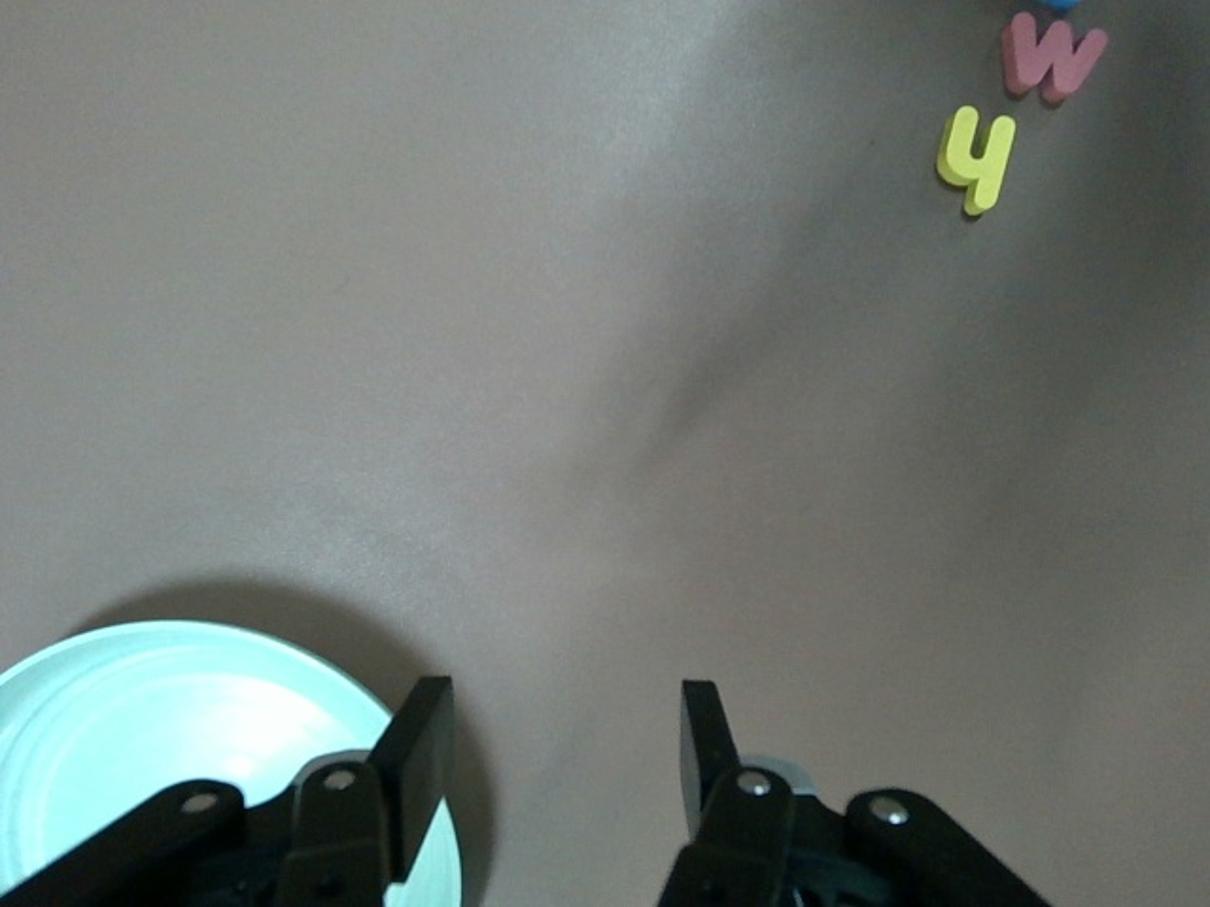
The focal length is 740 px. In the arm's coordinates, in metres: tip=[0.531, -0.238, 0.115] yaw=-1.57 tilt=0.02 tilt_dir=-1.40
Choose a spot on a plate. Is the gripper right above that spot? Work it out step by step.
Plate: at (120, 713)
Going straight down, the gripper lands at: (577, 596)
Gap right in the image ≈ -0.177 m
Gap up in the image ≈ -0.040 m
Image right, in the arm's axes = (cos(yaw), sin(yaw)) = (cos(-1.57), sin(-1.57)) = (0.001, -1.000)
Image up, in the arm's axes = (-sin(yaw), cos(yaw)) = (1.000, 0.001)
Move = gap right * image right + gap up * image up = -0.177 * (0.001, -1.000) + (-0.040) * (1.000, 0.001) = (-0.040, 0.177) m
Target = tip + move = (0.531, -0.238) + (-0.040, 0.177) = (0.491, -0.061) m
Length of the move = sqrt((-0.040)^2 + 0.177^2) = 0.181 m
Lined up (within 0.02 m)? 0.181 >= 0.02, so no
